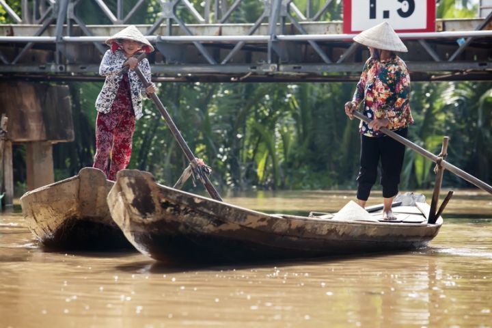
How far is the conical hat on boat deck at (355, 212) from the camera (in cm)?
1486.7
